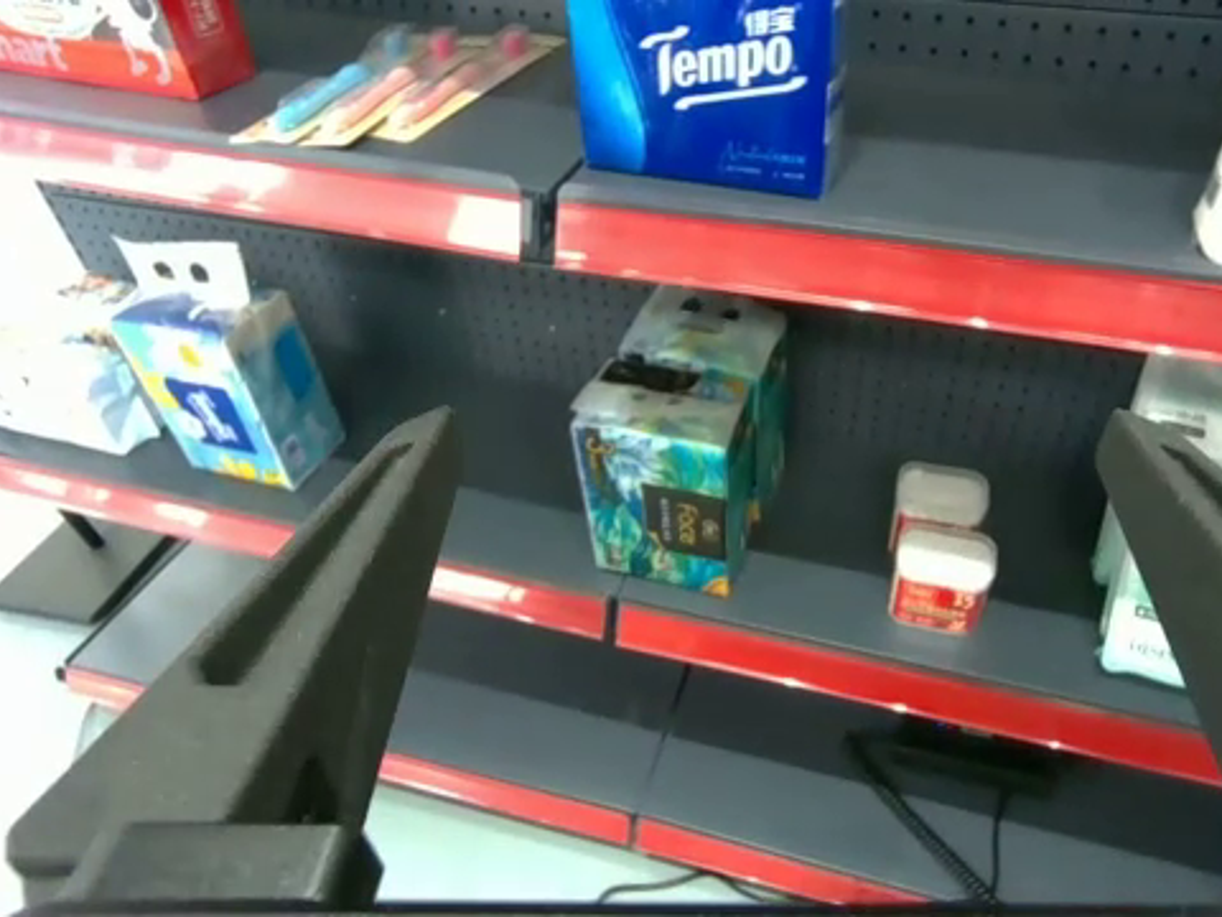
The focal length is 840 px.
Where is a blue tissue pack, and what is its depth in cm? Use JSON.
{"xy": [709, 75], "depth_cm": 47.2}
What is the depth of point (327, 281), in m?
0.936
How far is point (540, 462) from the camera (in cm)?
87.9
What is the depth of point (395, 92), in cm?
58.9
